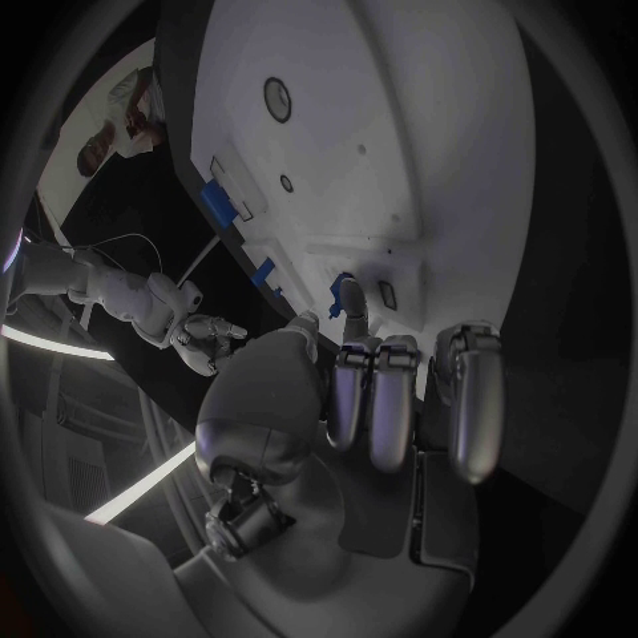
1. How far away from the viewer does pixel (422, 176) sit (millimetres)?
Estimated at 65 mm.
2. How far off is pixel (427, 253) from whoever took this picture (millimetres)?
Roughly 91 mm from the viewpoint.
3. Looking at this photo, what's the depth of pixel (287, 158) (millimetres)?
The camera is 100 mm from pixel (287, 158).
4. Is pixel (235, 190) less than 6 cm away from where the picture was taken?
no
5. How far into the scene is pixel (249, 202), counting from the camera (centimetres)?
I'd estimate 16.1 cm.
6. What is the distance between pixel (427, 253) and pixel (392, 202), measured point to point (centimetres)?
Close to 3.3 cm.
